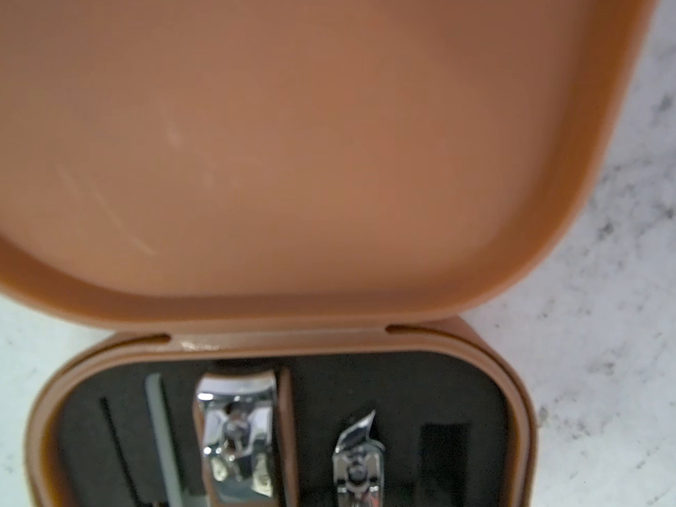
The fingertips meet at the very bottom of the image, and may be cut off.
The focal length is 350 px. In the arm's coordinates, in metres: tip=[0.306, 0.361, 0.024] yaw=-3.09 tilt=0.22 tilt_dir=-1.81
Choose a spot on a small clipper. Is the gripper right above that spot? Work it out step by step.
Small clipper: pixel (357, 502)
Where the gripper would land: (374, 494)
Offset right in the image ≈ -0.006 m
Offset up in the image ≈ 0.009 m (measured parallel to the ground, though from here the point appears below the landing spot)
Image right, in the arm's axes = (cos(yaw), sin(yaw)) = (cos(-3.09), sin(-3.09)) = (-0.999, -0.052)
Image up, in the arm's axes = (-sin(yaw), cos(yaw)) = (0.052, -0.999)
Move = offset right · image right + offset up · image up = -0.006 · (-0.999, -0.052) + 0.009 · (0.052, -0.999) = (0.006, -0.009) m
Target = tip + move = (0.306, 0.361) + (0.006, -0.009) = (0.312, 0.352) m
Distance to move = √(0.006² + (-0.009)²) = 0.011 m
Lined up (within 0.02 m)? 0.011 < 0.02, so yes
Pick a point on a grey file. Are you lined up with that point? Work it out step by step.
Grey file: pixel (171, 464)
Where the gripper would land: (374, 494)
Offset right in the image ≈ -0.046 m
Offset up in the image ≈ 0.019 m
Image right, in the arm's axes = (cos(yaw), sin(yaw)) = (cos(-3.09), sin(-3.09)) = (-0.999, -0.052)
Image up, in the arm's axes = (-sin(yaw), cos(yaw)) = (0.052, -0.999)
Move = offset right · image right + offset up · image up = -0.046 · (-0.999, -0.052) + 0.019 · (0.052, -0.999) = (0.047, -0.017) m
Target = tip + move = (0.306, 0.361) + (0.047, -0.017) = (0.353, 0.344) m
Distance to move = √(0.047² + (-0.017)²) = 0.050 m
Lined up (within 0.02 m)? 0.050 ≥ 0.02, so no
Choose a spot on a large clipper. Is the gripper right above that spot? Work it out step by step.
Large clipper: pixel (247, 475)
Where the gripper would land: (374, 494)
Offset right in the image ≈ -0.028 m
Offset up in the image ≈ 0.020 m
Image right, in the arm's axes = (cos(yaw), sin(yaw)) = (cos(-3.09), sin(-3.09)) = (-0.999, -0.052)
Image up, in the arm's axes = (-sin(yaw), cos(yaw)) = (0.052, -0.999)
Move = offset right · image right + offset up · image up = -0.028 · (-0.999, -0.052) + 0.020 · (0.052, -0.999) = (0.029, -0.019) m
Target = tip + move = (0.306, 0.361) + (0.029, -0.019) = (0.335, 0.342) m
Distance to move = √(0.029² + (-0.019)²) = 0.035 m
Lined up (within 0.02 m)? 0.035 ≥ 0.02, so no
